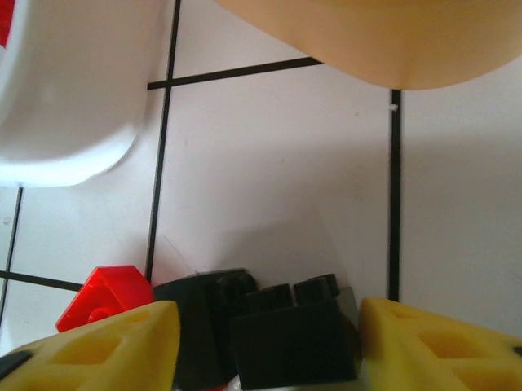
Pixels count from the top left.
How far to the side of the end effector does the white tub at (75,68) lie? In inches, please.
left: 2.6 in
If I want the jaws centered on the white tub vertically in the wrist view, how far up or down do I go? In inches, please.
up: 2.5 in
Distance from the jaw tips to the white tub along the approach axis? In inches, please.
2.0 in
